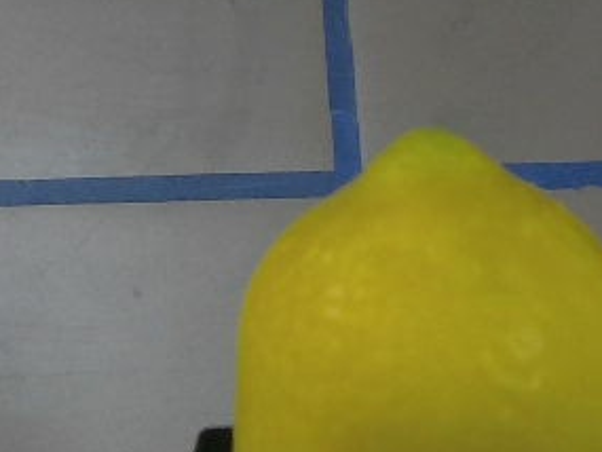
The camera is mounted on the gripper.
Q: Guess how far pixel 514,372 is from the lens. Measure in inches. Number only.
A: 4.7
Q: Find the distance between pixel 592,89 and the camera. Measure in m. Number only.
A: 0.334
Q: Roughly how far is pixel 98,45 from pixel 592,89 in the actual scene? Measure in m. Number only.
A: 0.175
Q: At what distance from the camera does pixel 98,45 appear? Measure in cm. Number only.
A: 34.8
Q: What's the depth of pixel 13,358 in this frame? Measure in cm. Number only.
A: 39.0
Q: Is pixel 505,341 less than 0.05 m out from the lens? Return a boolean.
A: False
